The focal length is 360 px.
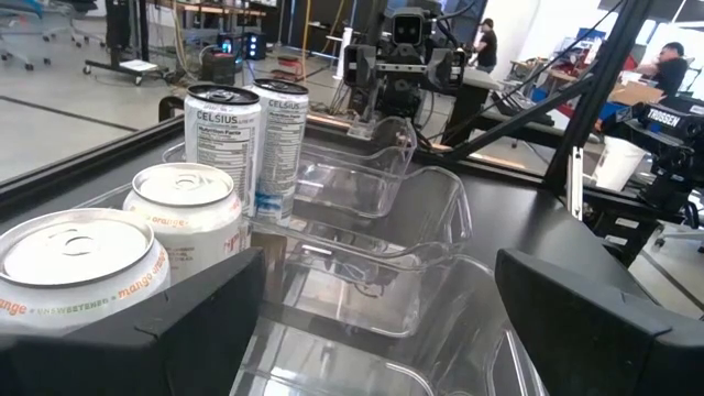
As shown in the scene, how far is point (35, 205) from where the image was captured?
0.376 m

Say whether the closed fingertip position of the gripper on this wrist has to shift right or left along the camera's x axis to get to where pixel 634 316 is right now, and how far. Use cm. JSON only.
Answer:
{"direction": "right", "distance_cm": 4.0}

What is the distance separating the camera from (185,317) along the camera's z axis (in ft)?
0.211

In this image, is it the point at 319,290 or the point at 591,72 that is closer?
the point at 319,290

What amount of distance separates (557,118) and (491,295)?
1125 mm

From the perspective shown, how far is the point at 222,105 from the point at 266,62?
4.316m

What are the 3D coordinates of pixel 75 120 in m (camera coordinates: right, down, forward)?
(-2.462, -0.715, 3.106)

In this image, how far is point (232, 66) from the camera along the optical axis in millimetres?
4279

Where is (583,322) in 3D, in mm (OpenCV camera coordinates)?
(48, 25, 74)

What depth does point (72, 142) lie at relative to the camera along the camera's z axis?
107.10 inches

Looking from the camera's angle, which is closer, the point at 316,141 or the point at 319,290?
the point at 319,290

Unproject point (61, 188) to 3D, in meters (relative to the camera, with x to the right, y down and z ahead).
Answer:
(-0.343, -0.015, 0.411)

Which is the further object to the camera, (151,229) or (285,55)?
(285,55)

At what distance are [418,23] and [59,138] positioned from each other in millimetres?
3280

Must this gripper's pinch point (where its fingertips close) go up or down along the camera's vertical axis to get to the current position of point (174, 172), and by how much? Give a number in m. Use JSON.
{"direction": "up", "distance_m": 0.037}

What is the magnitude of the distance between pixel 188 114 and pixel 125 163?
0.321m

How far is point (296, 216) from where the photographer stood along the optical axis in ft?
1.406

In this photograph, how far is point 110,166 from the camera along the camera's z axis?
48.4 cm

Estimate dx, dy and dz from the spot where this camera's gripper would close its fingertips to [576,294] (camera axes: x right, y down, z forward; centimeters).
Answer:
(3.7, 0.1, -3.4)

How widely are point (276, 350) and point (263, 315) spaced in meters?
0.035

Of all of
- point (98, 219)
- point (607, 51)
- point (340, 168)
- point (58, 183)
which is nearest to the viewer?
point (98, 219)

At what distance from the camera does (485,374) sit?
216 millimetres

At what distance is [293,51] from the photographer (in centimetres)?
422.2

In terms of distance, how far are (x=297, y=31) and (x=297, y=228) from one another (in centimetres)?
432.2

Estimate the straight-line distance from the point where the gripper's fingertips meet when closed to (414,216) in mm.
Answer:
365

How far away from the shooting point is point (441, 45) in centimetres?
54.1

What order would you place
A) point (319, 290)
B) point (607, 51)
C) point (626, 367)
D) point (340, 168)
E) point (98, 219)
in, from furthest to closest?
point (607, 51), point (340, 168), point (319, 290), point (98, 219), point (626, 367)
